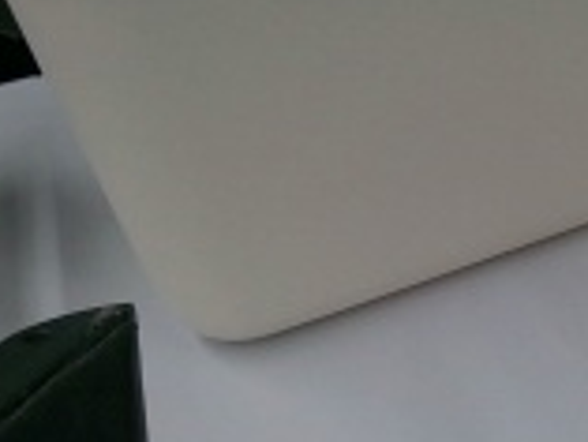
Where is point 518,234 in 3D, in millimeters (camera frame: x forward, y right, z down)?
(300, 85, 5)

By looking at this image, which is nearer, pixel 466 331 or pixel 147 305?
pixel 466 331

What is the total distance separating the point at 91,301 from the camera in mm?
352

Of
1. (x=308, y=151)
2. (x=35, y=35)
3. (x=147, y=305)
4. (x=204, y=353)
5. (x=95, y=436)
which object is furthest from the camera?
(x=147, y=305)

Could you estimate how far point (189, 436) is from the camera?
0.930ft

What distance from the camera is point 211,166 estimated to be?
25.2 centimetres

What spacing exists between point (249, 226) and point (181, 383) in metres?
0.072

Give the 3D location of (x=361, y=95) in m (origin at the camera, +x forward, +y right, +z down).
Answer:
(0.249, 0.021, -0.038)

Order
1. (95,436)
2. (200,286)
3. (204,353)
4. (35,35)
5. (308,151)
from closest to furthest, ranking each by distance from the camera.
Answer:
(95,436)
(35,35)
(308,151)
(200,286)
(204,353)

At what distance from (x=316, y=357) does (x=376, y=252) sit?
45 millimetres

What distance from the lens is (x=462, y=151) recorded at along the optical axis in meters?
0.271

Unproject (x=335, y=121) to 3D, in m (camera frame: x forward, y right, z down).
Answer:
(0.252, 0.013, -0.030)

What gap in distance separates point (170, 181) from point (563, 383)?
0.462 feet

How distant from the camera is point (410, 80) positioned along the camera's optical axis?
9.81 inches

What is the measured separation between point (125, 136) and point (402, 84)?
8.1cm

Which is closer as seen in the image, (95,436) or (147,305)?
(95,436)

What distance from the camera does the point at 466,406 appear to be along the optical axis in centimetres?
26.2

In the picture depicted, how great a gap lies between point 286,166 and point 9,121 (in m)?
0.282

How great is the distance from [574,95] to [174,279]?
149 millimetres

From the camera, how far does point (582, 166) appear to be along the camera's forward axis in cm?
29.0

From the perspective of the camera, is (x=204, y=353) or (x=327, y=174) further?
(x=204, y=353)

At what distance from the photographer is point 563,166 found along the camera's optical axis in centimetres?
28.7

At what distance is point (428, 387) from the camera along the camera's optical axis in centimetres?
27.3
